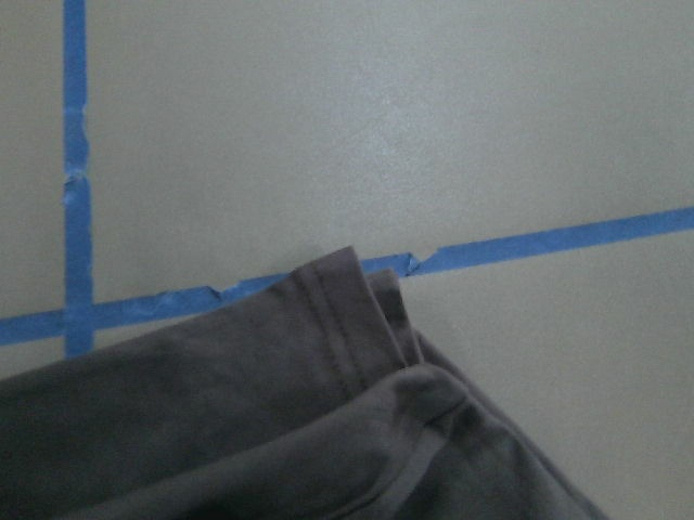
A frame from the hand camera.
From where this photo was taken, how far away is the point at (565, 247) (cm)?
Approximately 21.0 cm.

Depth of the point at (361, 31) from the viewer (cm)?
About 24.7 cm.

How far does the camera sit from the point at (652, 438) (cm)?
That's 18.3 cm.

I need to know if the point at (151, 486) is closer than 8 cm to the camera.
No.

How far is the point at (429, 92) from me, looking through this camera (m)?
Close to 0.236 m.

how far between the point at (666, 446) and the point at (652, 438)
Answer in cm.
Just about 0.6 cm.

